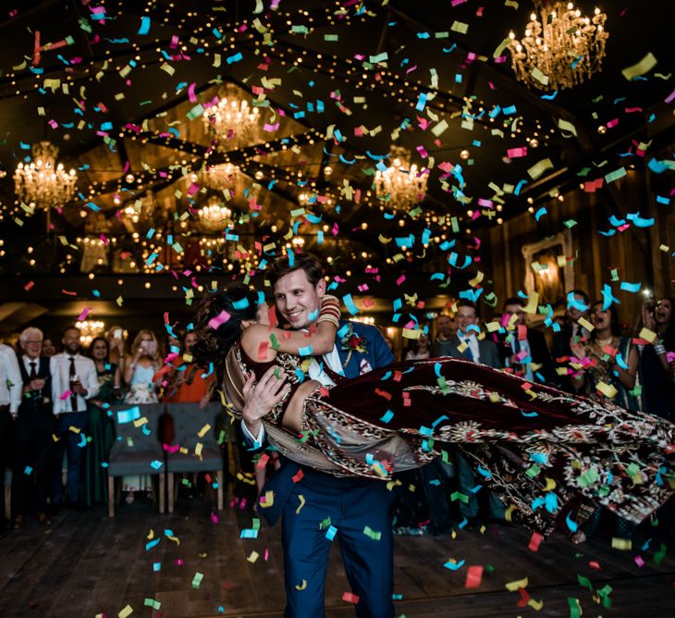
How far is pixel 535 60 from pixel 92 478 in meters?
5.66

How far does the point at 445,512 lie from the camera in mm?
4742

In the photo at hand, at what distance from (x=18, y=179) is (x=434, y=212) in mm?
8336

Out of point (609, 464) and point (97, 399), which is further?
point (97, 399)

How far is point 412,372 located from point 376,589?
66 cm

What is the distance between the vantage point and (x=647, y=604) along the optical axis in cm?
309

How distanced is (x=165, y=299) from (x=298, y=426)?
1253 cm

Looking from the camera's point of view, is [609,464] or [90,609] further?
[90,609]

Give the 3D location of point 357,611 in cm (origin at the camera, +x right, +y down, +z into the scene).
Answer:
(6, 93, 195)

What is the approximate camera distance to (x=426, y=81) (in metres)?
8.91

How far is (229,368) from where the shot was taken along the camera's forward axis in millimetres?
1961

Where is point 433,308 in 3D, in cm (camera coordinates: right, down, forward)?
(244, -1, 1608)

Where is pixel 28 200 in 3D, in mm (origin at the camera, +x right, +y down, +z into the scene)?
(-3930, -1380, 8023)

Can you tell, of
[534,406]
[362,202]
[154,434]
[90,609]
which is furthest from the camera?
[362,202]

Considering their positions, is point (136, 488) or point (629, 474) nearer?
point (629, 474)

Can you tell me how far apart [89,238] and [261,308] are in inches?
500

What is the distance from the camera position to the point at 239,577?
3.74 m

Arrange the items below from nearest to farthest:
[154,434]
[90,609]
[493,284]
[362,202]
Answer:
1. [90,609]
2. [154,434]
3. [493,284]
4. [362,202]

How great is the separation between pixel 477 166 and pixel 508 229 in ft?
5.96

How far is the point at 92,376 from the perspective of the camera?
606 cm

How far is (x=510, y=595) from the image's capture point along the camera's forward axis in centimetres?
329

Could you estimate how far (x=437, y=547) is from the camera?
14.3 ft

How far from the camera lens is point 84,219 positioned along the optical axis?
49.5 ft
